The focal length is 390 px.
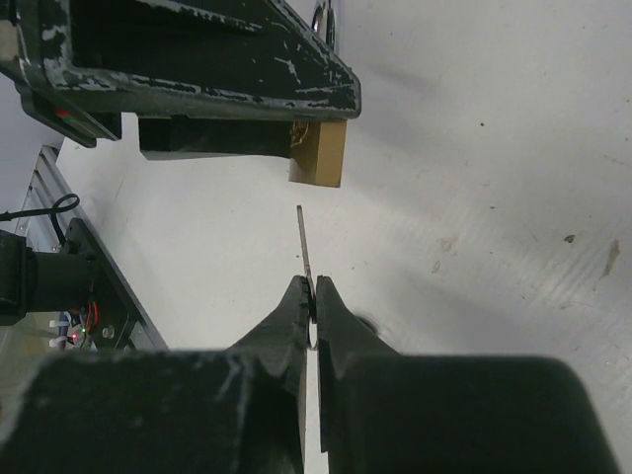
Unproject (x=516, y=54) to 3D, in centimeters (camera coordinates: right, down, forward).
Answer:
(9.8, -9.1, 18.6)

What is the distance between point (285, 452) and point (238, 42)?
0.105 m

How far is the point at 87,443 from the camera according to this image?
0.097ft

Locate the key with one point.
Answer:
[303,242]

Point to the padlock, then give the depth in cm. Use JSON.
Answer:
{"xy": [317, 151], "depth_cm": 13.1}

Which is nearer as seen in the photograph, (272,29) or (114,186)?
(272,29)

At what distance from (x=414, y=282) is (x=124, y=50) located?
16.3 cm

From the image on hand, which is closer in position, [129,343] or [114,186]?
[129,343]

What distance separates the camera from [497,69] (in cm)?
19.1

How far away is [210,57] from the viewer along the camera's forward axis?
4.24 inches

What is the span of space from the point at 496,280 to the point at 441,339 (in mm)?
39

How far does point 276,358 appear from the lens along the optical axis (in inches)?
2.83

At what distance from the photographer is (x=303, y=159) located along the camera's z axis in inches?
5.79

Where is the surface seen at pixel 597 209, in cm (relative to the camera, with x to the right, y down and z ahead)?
(11.8, -1.3, 16.0)

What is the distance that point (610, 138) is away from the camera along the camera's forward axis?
160mm

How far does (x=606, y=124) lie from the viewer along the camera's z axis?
161 mm

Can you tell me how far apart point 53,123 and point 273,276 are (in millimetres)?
170

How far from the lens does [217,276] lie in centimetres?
30.2

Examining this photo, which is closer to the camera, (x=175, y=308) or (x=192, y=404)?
(x=192, y=404)
